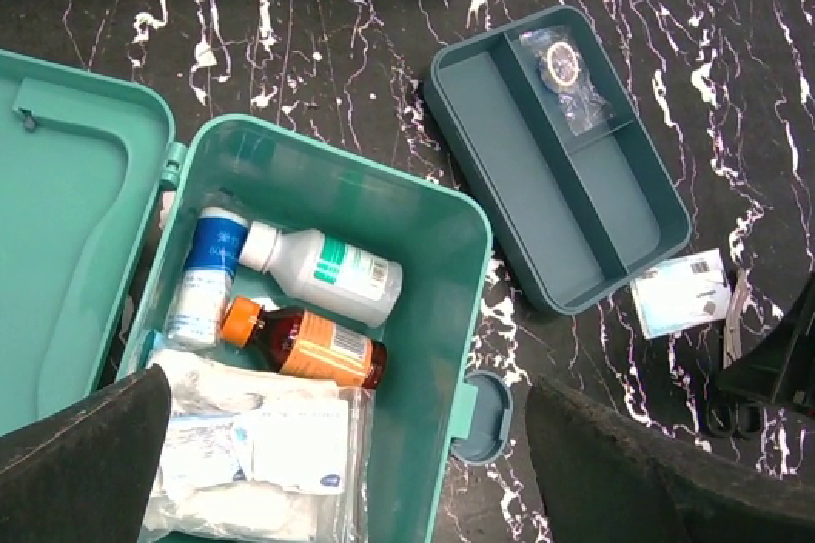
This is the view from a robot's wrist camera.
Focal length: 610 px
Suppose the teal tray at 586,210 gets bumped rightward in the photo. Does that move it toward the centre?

no

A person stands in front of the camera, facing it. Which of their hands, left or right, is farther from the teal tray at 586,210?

right

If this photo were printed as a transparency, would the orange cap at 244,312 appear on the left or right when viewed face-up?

left

